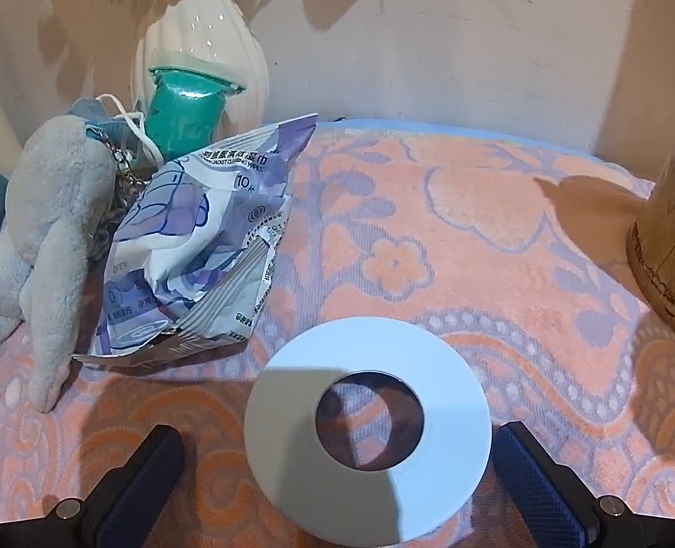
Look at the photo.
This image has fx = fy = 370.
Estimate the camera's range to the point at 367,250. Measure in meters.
0.159 m

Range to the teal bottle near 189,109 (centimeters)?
16.5 cm

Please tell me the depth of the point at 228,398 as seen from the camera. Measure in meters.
0.113 m

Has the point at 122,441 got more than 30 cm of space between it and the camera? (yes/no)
No

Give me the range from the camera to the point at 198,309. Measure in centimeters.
9.1 cm

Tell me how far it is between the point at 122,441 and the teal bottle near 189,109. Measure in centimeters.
15.6 cm

